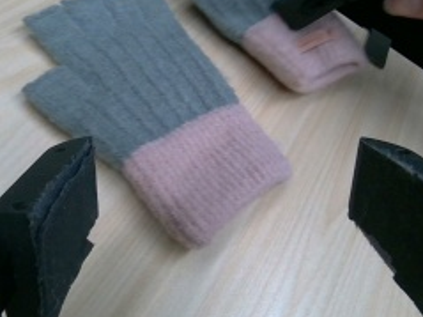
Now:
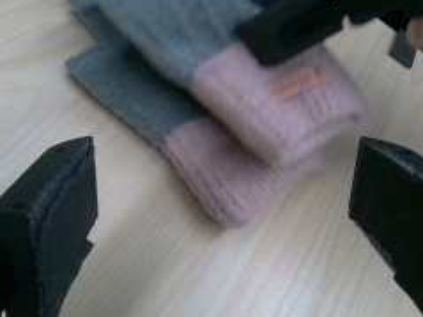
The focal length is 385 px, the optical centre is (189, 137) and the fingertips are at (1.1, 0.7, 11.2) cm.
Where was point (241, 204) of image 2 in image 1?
[200, 225]
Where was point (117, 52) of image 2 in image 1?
[77, 74]
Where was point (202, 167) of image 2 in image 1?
[161, 189]
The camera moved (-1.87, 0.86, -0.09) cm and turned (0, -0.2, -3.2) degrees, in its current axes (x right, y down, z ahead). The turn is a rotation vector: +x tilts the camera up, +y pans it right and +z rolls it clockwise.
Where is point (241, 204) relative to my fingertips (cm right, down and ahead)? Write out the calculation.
Same point in image 1: (200, 225)
Lens distortion: small
Corrected for the turn = (200, 225) rotated by (0, 0.2, 3.2) degrees = (196, 226)
Disparity in x = 196 - 241 = -45 px
Pixels from centre = 196 - 189 = 7 px
Depth = (focal length * move right - pixels from centre * move ahead) / disparity = (385 * (-1.87) - 7 * (-0.09)) / (-45) = (-719.95 - (-0.63)) / (-45) = -719.32 / (-45) = 16.0 cm
Right of the camera = (x - centre x) * depth / focal length = (241 - 189) * 16.0 / 385 = 2.2 cm
Down from the camera = (y - centre y) * depth / focal length = (204 - 137) * 16.0 / 385 = 2.8 cm
From the fingertips = (right, down, depth) - fingertips = (2.2, 2.8, 16.0) - (1.1, 0.7, 11.2) = (1.1, 2.1, 4.8) cm
Between the fingers? no
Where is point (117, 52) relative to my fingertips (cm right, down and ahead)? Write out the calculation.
Same point in image 1: (77, 74)
Lens distortion: small
Corrected for the turn = (77, 74) rotated by (0, 0.2, 3.2) degrees = (82, 68)
Disparity in x = 82 - 117 = -35 px
Pixels from centre = 82 - 189 = -107 px
Depth = (focal length * move right - pixels from centre * move ahead) / disparity = (385 * (-1.87) - (-107) * (-0.09)) / (-35) = (-719.95 - 9.63) / (-35) = -729.58 / (-35) = 20.8 cm
Right of the camera = (x - centre x) * depth / focal length = (117 - 189) * 20.8 / 385 = -3.9 cm
Down from the camera = (y - centre y) * depth / focal length = (52 - 137) * 20.8 / 385 = -4.6 cm
From the fingertips = (right, down, depth) - fingertips = (-3.9, -4.6, 20.8) - (1.1, 0.7, 11.2) = (-5.0, -5.3, 9.6) cm
Between the fingers? no
